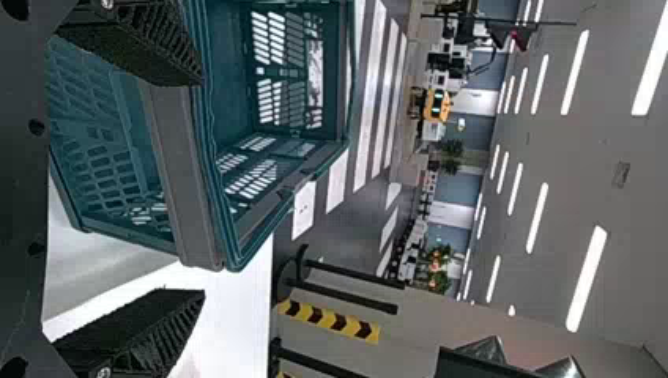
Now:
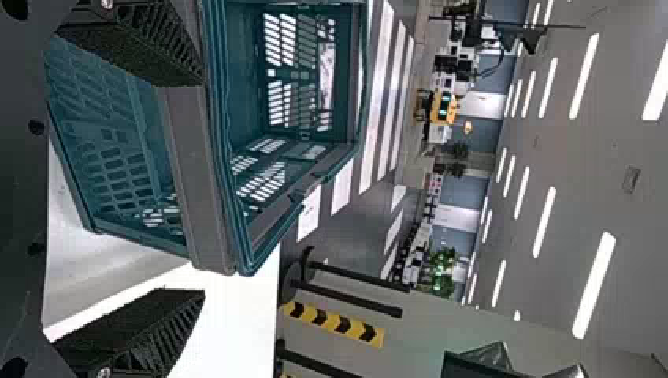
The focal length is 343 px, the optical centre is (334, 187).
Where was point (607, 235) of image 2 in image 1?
[598, 229]
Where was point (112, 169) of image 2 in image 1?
[99, 167]
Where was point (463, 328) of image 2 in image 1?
[458, 323]
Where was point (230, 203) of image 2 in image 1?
[216, 200]
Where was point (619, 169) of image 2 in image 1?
[610, 164]
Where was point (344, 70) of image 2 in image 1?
[332, 67]
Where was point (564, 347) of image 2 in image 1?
[557, 340]
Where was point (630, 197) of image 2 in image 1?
[621, 192]
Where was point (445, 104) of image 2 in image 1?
[438, 101]
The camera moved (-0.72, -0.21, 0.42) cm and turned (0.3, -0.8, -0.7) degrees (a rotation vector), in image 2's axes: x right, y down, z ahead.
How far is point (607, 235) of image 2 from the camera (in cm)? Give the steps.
Same point in image 1: (598, 229)
Lens distortion: small
Without the rotation = (598, 229) rotated by (-0.3, 0.8, 0.7) degrees = (605, 235)
Shift in x = 605 − 607 = -2 px, too small to triangulate
Depth by eye ≈ 346.6 cm
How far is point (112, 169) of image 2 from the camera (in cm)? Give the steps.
Same point in image 1: (99, 167)
Lens distortion: small
Without the rotation = (99, 167) rotated by (-0.3, 0.8, 0.7) degrees = (106, 166)
Shift in x = 106 − 112 = -6 px, too small to triangulate
Depth by eye ≈ 26.2 cm
